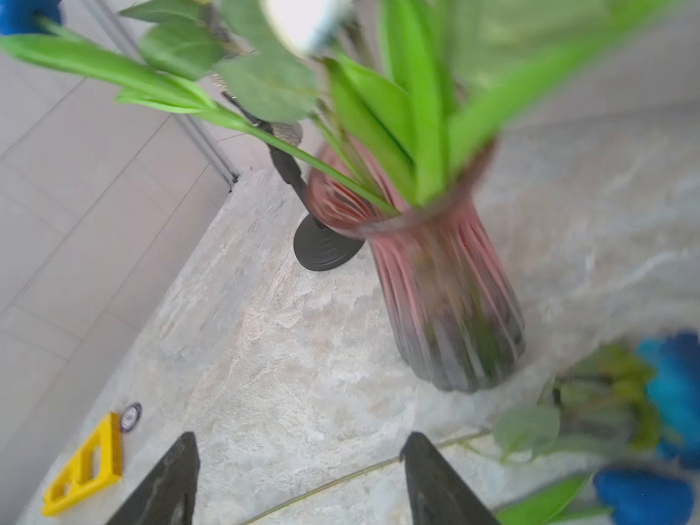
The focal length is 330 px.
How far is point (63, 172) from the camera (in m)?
0.567
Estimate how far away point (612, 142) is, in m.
0.347
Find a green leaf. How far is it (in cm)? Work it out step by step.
Position in the image: (181, 50)
Opposite edges: (157, 26), (205, 74)
Apparent size = sqrt((205 - 157)^2 + (74 - 26)^2) = 68 px
Real size ≈ 3.5 cm
Depth = focal length * real size / apparent size = 330 * 3.5 / 68 = 17.0 cm
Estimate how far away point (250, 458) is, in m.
0.365
